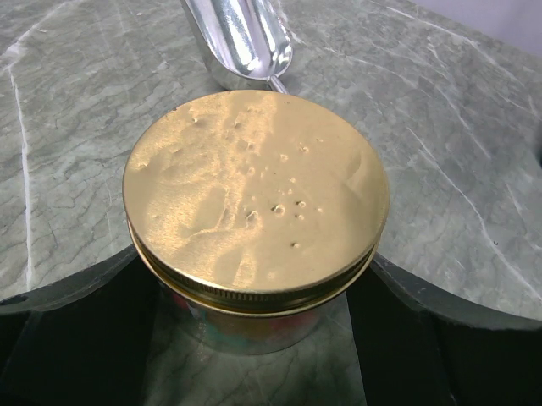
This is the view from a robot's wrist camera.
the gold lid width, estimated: 7.6 centimetres
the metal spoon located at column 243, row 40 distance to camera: 22.8 centimetres
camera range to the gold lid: 9.7 centimetres
